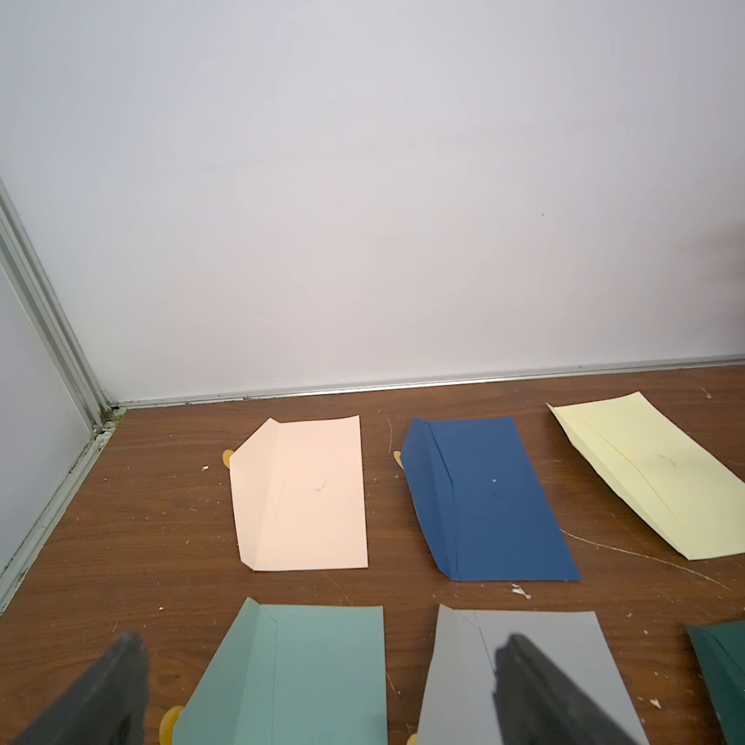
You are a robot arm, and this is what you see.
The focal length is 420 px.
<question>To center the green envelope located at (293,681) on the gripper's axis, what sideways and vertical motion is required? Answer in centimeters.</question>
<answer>It's 1.8 centimeters to the left and 23.8 centimeters down.</answer>
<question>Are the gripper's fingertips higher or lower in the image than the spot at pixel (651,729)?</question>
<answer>In the image, the gripper's fingertips appear higher than the spot at pixel (651,729).</answer>
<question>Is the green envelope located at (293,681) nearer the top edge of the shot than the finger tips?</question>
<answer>No.</answer>
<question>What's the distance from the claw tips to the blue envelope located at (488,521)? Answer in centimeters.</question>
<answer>37.2 centimeters in a straight line.</answer>
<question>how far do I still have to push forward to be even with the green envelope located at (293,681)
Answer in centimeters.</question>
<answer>Around 13.8 centimeters forward.</answer>
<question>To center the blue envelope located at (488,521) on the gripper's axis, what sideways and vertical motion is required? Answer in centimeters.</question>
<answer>To center the blue envelope located at (488,521) on the tool axis, the gripper moves 17.2 centimeters to the right and 19.9 centimeters down.</answer>
